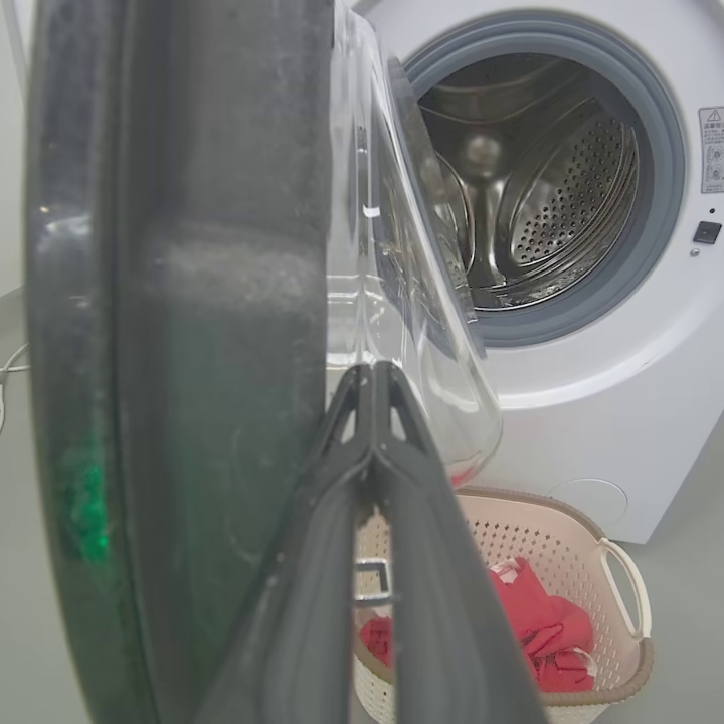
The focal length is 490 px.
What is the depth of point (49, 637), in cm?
56.4
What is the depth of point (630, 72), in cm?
44.5
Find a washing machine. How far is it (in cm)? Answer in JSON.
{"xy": [649, 124], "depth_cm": 46.4}
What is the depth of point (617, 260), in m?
0.55
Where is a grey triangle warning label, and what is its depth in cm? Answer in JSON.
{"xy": [715, 117], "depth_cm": 45.6}
